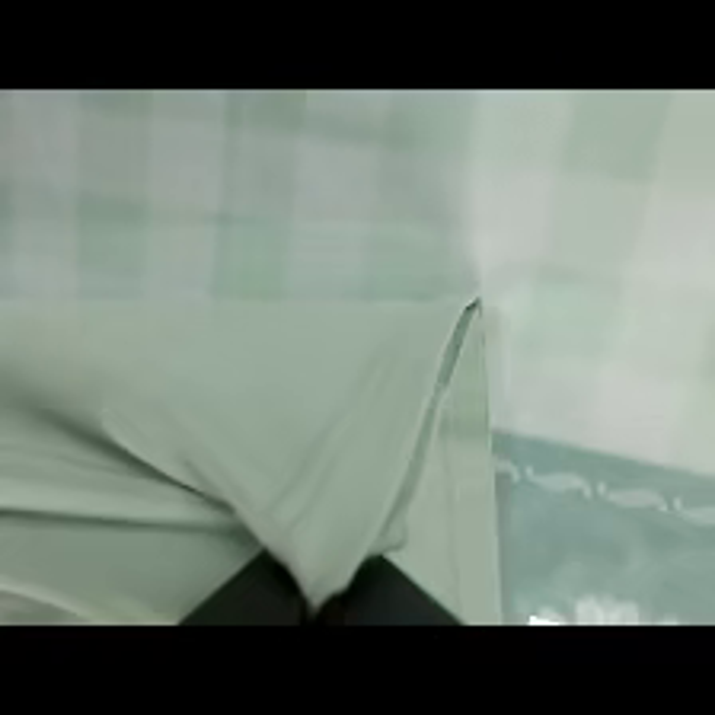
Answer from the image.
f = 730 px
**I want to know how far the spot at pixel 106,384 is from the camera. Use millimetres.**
365 mm

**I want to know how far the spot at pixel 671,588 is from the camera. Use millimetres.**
374 mm

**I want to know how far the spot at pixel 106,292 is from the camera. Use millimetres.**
406 mm

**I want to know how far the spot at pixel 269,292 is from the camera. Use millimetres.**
384 mm

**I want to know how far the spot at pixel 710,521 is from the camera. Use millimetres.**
360 mm

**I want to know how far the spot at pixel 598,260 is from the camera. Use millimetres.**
340 mm

